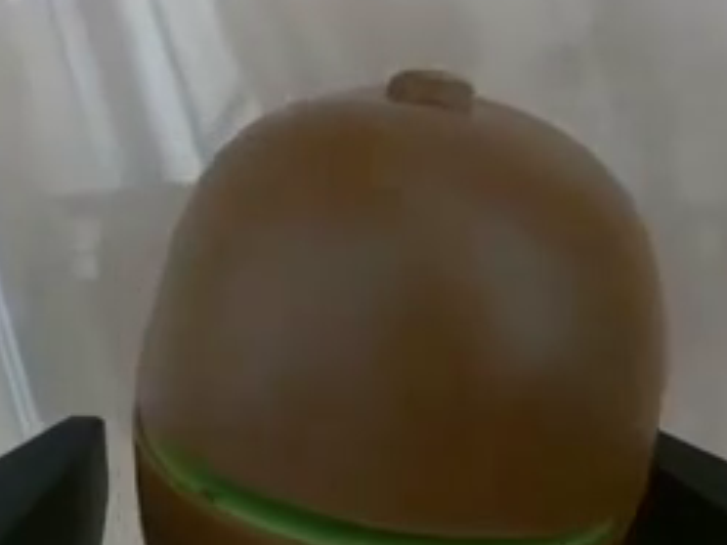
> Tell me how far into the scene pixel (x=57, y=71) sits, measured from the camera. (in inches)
Approximately 5 in
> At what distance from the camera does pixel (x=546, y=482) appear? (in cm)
Approximately 9 cm
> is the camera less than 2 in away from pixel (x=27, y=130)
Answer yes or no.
No
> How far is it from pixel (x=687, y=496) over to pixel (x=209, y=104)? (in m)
Approximately 0.07 m
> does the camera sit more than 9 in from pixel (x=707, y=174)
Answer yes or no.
No
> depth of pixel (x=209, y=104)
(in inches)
Approximately 5 in
